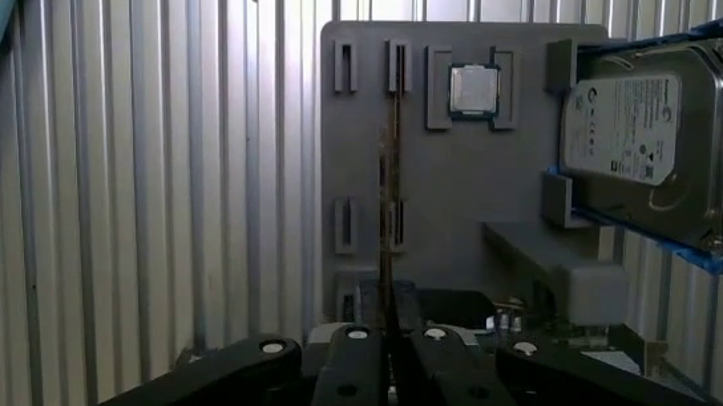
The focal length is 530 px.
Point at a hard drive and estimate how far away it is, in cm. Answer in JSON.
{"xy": [646, 141], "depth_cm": 28.2}
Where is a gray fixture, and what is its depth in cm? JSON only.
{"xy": [479, 186], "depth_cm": 37.9}
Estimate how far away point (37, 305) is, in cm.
37.7
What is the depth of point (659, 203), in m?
0.27
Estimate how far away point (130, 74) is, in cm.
36.5
